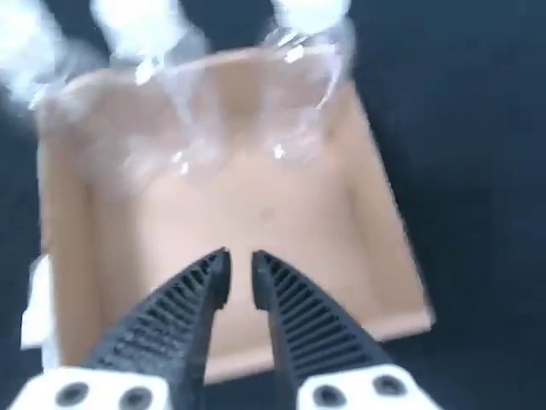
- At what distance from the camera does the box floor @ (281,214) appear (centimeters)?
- Around 22.5 centimeters.
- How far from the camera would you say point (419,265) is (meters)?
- Close to 0.224 meters.
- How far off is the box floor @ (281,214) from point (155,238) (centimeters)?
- About 7.3 centimeters apart.
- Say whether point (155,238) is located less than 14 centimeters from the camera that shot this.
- No
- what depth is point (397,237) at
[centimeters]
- Point (397,237) sits about 18.4 centimeters away.
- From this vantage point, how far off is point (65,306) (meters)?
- 0.171 meters.
